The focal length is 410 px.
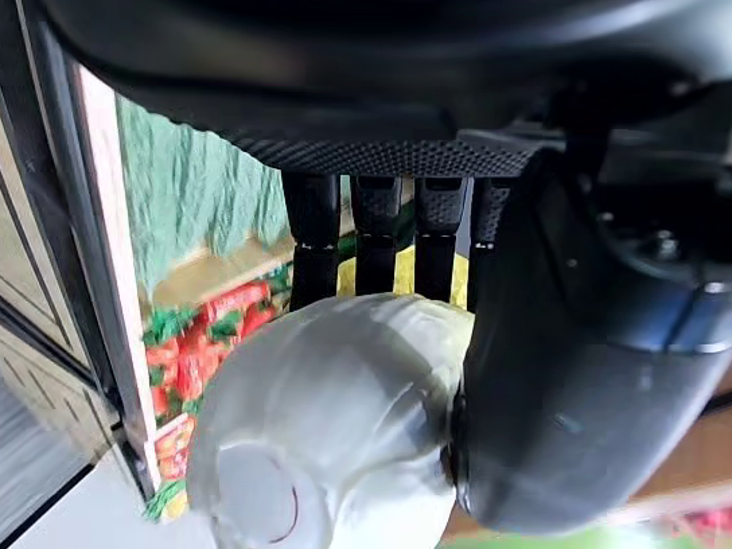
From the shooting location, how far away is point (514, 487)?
6.9 cm

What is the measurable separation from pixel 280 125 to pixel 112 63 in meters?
0.022

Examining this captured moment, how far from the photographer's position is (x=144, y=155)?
31.2 centimetres

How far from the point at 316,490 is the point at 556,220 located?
2.76 inches

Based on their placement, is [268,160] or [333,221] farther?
[333,221]

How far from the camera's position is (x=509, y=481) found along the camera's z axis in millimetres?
69

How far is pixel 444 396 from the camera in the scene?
8.6 cm

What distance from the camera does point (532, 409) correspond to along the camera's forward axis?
59 millimetres

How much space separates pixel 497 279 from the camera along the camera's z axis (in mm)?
59

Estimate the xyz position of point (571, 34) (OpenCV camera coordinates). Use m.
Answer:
(0.022, -0.026, 0.044)

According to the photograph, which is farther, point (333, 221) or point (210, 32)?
point (333, 221)

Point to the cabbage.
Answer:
[318,456]

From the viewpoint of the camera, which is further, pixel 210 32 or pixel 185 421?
pixel 185 421

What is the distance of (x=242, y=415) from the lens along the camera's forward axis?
93 mm

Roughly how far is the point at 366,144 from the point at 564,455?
60 mm

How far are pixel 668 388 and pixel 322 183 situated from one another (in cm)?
9.8

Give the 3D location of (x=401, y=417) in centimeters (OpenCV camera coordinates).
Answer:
(0.7, 3.0, 8.3)

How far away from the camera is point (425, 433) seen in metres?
0.083
